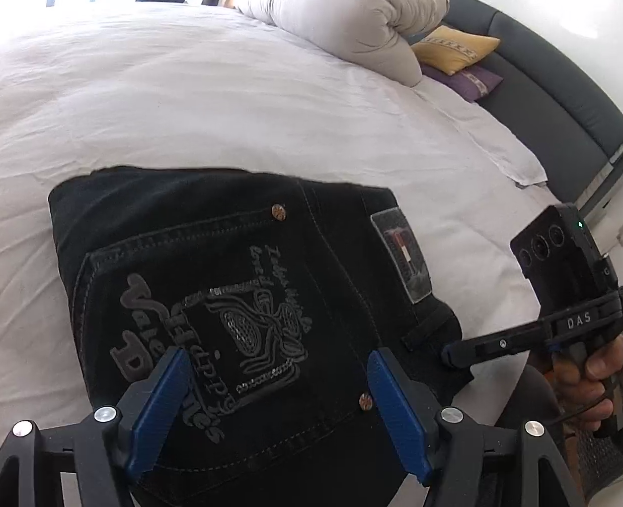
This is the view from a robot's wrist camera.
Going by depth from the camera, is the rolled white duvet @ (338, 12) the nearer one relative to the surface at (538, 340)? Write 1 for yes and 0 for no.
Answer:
0
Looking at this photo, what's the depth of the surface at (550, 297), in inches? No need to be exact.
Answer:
The surface at (550, 297) sits about 8 inches away.
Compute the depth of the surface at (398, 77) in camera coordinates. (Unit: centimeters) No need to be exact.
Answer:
About 110 centimeters from the camera.
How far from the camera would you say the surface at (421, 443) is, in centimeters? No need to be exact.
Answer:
It's roughly 7 centimeters from the lens.
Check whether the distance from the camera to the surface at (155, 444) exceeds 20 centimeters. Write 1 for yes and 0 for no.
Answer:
0
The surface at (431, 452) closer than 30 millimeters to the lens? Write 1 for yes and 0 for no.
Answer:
0
